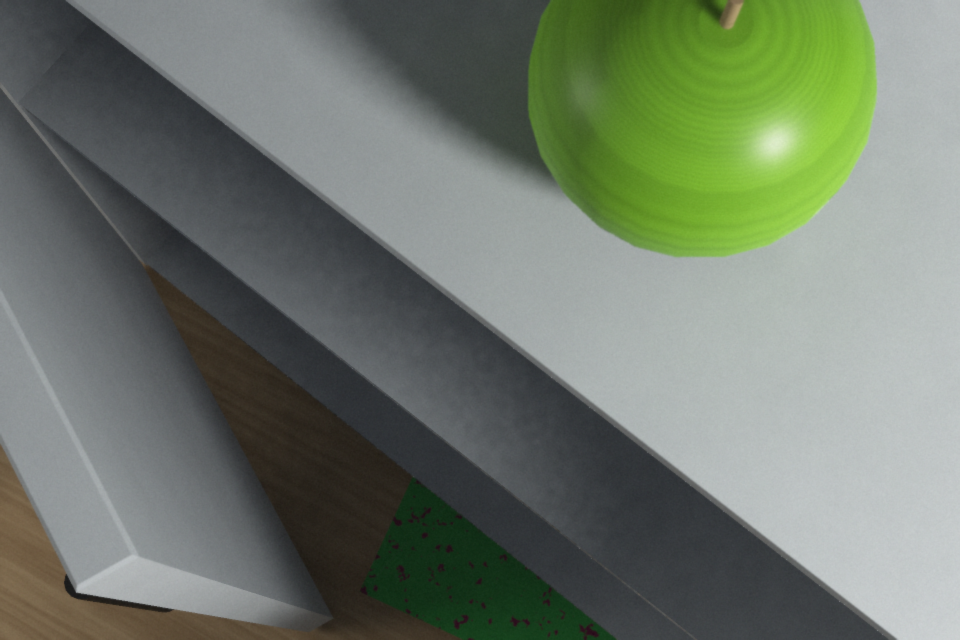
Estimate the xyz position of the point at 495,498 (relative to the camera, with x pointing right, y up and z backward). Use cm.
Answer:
(0.8, -9.1, -78.3)

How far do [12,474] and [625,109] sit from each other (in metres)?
0.596

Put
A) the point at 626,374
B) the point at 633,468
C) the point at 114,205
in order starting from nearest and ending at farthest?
the point at 626,374, the point at 633,468, the point at 114,205

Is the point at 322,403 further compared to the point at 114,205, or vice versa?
the point at 322,403

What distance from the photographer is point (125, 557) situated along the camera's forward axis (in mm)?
304

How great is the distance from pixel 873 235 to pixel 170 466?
0.217 meters

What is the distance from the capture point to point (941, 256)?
32.0 centimetres

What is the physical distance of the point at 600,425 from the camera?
0.552m

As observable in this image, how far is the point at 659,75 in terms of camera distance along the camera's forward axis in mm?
265

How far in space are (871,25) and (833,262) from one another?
0.176 feet

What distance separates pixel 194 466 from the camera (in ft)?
1.661

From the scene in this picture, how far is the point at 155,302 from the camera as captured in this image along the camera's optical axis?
0.750 meters

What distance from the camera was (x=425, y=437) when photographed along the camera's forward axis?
0.790 meters

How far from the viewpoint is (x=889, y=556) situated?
0.306 metres

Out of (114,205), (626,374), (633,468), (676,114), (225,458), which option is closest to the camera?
(676,114)

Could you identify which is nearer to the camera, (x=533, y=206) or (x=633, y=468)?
(x=533, y=206)

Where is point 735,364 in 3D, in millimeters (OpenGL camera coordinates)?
(52, -9, -314)

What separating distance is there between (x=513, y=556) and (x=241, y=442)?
0.498 ft

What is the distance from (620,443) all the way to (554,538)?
0.239 m

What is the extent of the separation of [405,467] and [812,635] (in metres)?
0.295

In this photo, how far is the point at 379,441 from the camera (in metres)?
0.789

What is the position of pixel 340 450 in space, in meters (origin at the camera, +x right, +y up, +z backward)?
(-0.072, -0.067, -0.794)
